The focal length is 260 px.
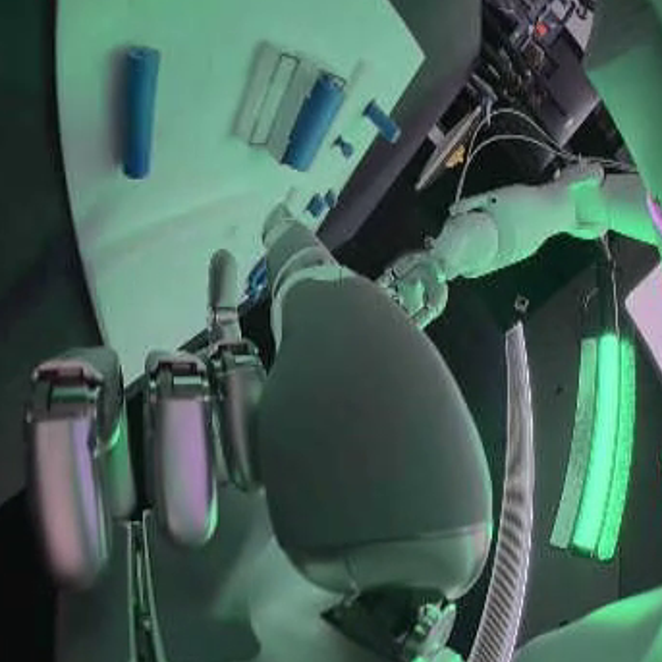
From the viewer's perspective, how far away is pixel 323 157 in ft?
0.87

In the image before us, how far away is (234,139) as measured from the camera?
5.96 inches

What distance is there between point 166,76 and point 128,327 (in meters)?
0.18

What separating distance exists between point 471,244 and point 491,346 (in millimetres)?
2475

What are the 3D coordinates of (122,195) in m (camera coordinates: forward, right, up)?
(0.104, -0.112, 0.061)

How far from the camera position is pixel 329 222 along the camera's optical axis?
0.50 m

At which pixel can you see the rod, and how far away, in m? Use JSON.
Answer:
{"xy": [137, 110], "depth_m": 0.070}

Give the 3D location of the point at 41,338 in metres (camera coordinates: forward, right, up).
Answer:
(0.103, -0.194, -0.006)

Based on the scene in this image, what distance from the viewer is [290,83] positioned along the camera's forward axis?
135mm

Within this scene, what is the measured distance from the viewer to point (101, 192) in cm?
9.0

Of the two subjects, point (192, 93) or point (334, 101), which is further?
point (334, 101)

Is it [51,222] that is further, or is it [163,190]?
[163,190]

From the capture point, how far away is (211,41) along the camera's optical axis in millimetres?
86

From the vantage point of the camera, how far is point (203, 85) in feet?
0.33

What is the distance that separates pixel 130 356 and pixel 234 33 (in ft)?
0.87

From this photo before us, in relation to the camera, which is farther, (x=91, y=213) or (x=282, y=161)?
(x=282, y=161)

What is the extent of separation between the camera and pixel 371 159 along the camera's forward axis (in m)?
0.42

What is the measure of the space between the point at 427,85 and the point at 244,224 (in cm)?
37.8
